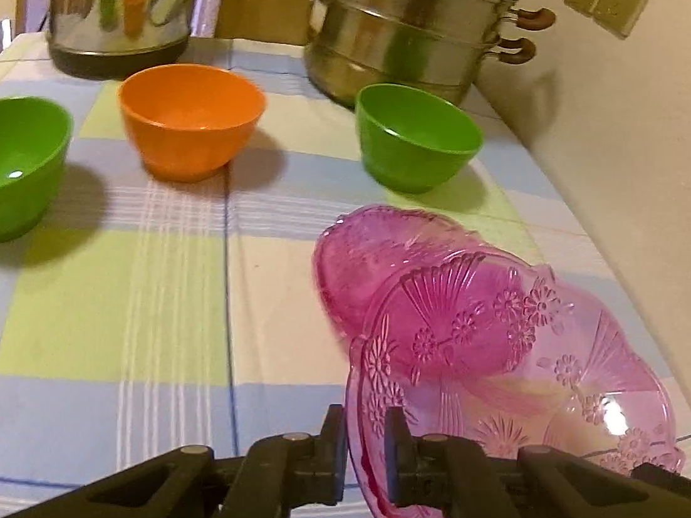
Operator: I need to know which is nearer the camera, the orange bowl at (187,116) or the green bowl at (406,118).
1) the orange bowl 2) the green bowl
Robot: 1)
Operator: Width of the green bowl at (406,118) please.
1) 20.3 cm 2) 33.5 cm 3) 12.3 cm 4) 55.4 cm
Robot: 3)
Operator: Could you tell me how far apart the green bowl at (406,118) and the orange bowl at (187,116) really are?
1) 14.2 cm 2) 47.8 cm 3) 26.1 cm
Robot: 3)
